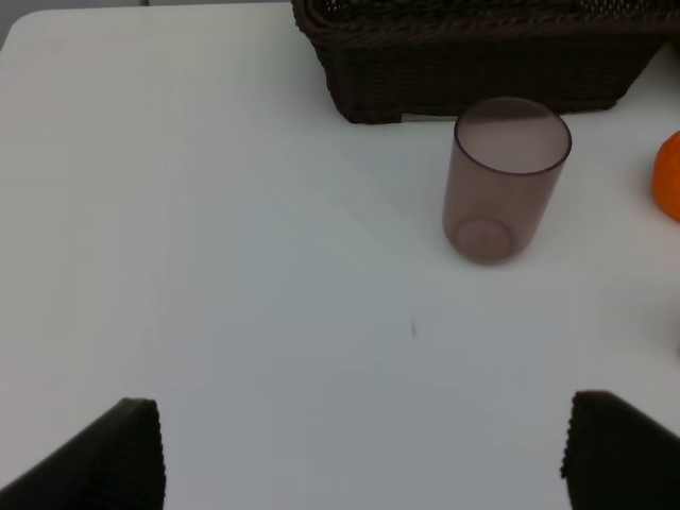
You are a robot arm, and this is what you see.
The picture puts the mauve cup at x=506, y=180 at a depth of 37.5cm.
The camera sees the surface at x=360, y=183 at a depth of 50.5cm.
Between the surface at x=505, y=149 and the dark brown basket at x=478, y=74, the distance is 10.4cm.
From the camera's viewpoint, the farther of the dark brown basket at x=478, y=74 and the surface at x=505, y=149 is the dark brown basket at x=478, y=74.
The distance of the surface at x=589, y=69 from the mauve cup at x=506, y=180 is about 17.6cm.
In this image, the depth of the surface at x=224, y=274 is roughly 45.0cm.
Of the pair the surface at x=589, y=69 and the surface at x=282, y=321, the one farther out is the surface at x=589, y=69.
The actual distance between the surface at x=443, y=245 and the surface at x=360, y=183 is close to 8.7cm.
